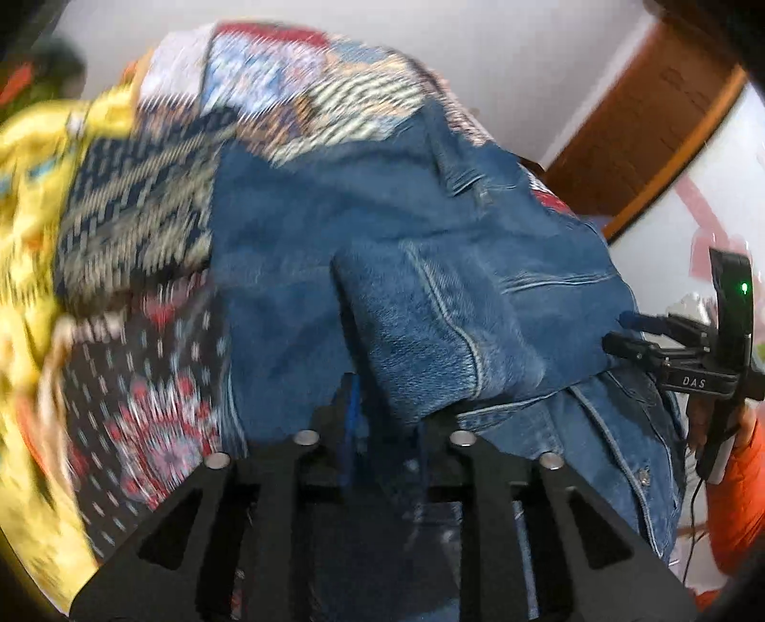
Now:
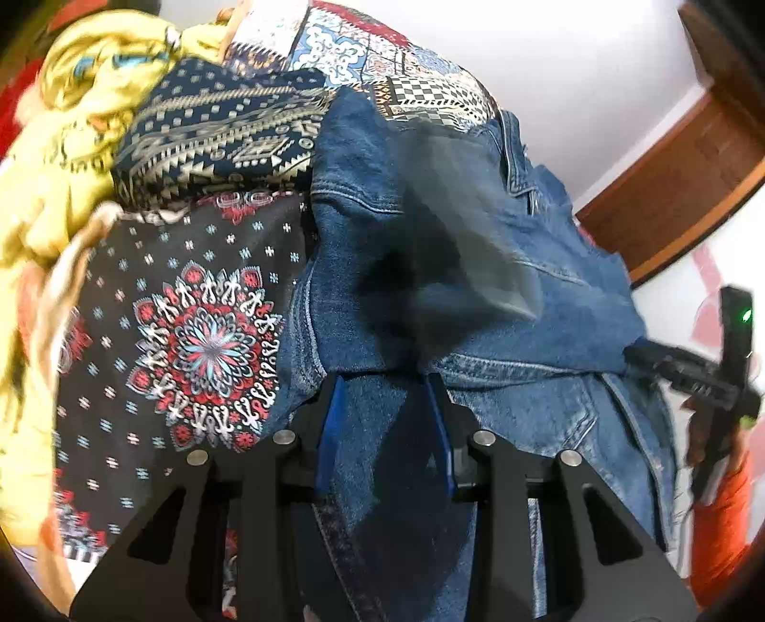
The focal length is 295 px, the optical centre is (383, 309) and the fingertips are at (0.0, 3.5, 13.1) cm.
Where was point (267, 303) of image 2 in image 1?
[205, 400]
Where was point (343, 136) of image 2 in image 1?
[233, 206]
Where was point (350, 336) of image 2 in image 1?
[278, 424]
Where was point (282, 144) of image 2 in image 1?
[185, 226]
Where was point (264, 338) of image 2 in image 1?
[210, 435]
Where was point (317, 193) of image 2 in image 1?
[218, 282]
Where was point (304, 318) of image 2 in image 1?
[232, 417]
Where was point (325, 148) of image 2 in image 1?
[217, 227]
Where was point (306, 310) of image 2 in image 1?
[231, 409]
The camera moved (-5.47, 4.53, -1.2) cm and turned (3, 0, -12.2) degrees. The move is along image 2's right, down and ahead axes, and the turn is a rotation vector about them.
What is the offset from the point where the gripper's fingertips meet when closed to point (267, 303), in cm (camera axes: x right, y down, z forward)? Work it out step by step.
Match in image 1: (205, 400)
Lens distortion: too large to triangulate
Estimated depth ~ 16.0 cm
Right of the camera ~ -6.6 cm
Down from the camera ~ -0.3 cm
Offset = (right, down, depth) - fingertips = (-6.6, -0.3, 16.0) - (0.0, 3.5, 13.1) = (-6.6, -3.8, 2.9) cm
Is that point where the fingertips would close? no
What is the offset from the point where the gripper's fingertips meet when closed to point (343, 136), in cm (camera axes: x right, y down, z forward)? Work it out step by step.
Match in image 1: (233, 206)
Lens distortion: too large to triangulate
Estimated depth ~ 18.8 cm
Right of the camera ~ -2.9 cm
Down from the camera ~ -12.7 cm
Offset = (right, down, depth) - fingertips = (-2.9, -12.7, 18.8) - (0.0, 3.5, 13.1) = (-2.9, -16.2, 5.7) cm
Is that point where the fingertips would close? no
